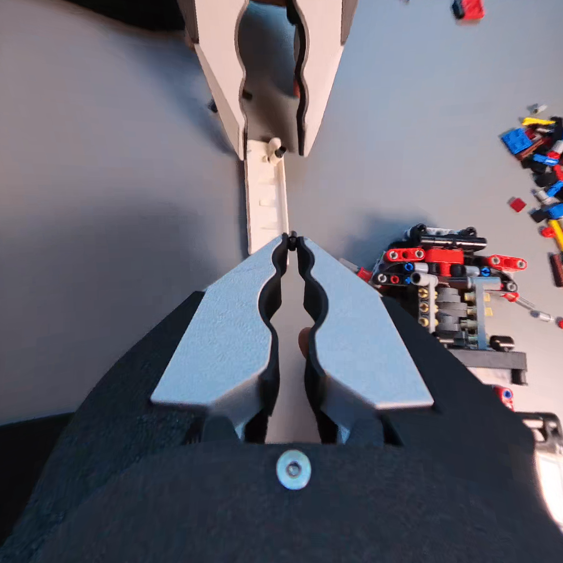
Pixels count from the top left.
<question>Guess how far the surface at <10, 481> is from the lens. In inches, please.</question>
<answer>6.6 inches</answer>
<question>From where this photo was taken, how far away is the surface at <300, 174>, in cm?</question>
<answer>20.5 centimetres</answer>
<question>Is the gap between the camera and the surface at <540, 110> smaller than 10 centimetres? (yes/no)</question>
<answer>No</answer>
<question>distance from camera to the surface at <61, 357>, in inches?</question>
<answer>7.6 inches</answer>
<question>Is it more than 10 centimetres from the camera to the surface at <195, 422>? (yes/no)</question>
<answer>No</answer>
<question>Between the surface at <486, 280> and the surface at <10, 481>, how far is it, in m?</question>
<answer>0.280 metres</answer>
